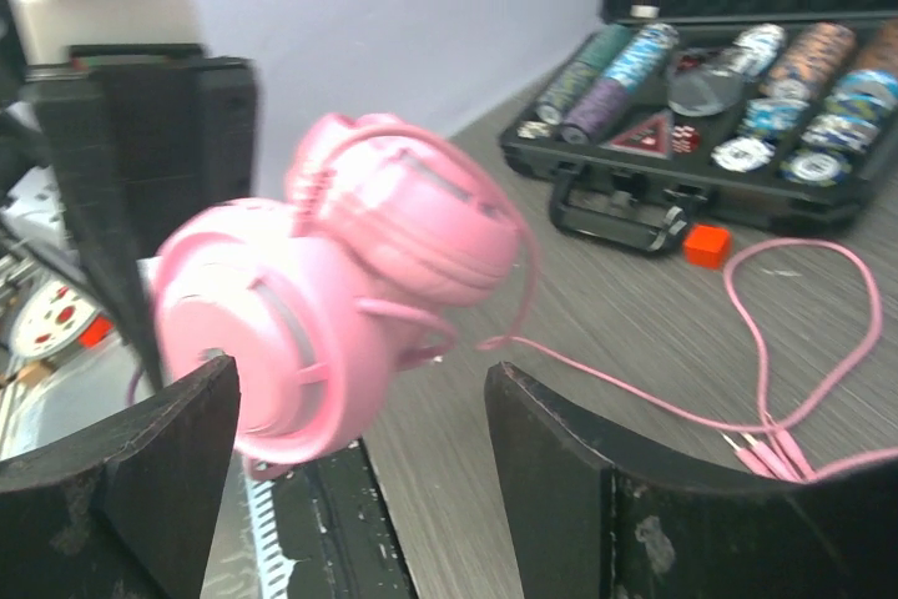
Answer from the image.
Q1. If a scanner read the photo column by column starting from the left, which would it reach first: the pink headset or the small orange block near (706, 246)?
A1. the pink headset

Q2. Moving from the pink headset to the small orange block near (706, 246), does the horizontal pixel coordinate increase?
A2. yes

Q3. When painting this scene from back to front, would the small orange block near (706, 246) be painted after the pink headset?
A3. no

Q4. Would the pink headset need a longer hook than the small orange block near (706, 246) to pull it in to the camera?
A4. no

